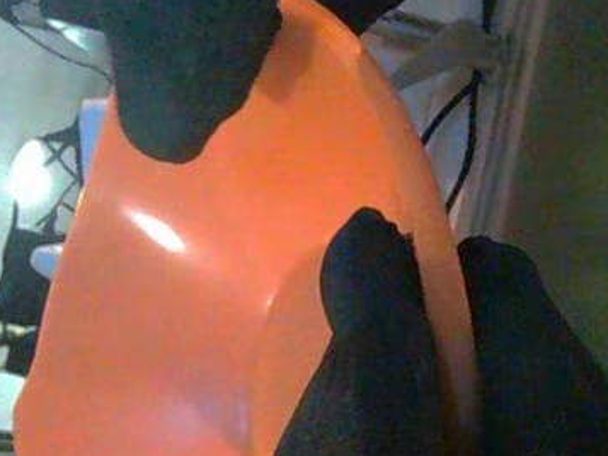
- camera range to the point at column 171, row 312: 9.1 in
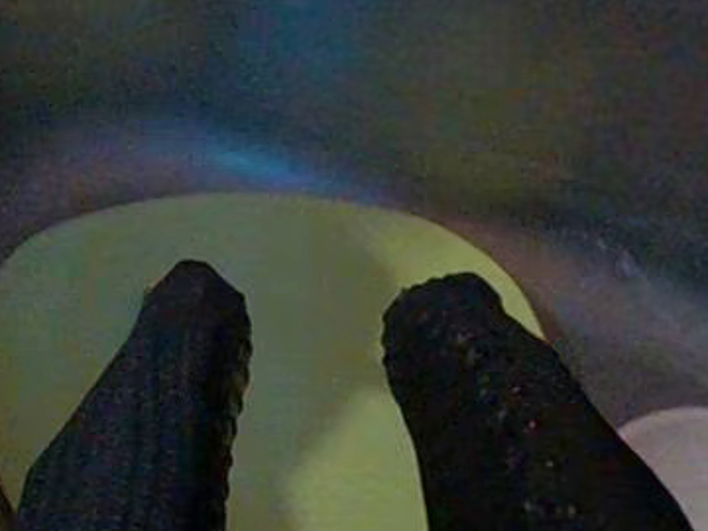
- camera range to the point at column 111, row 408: 2.8 in
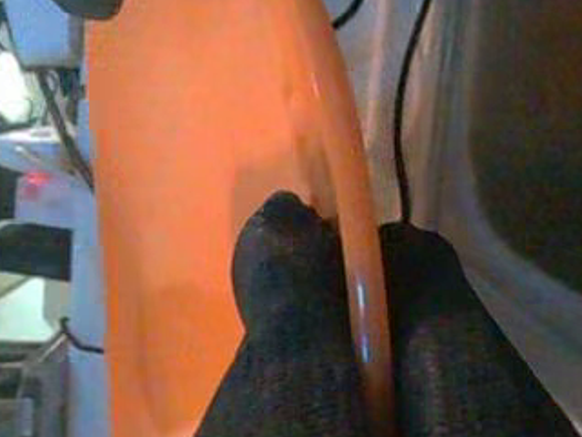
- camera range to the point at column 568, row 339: 9.7 in
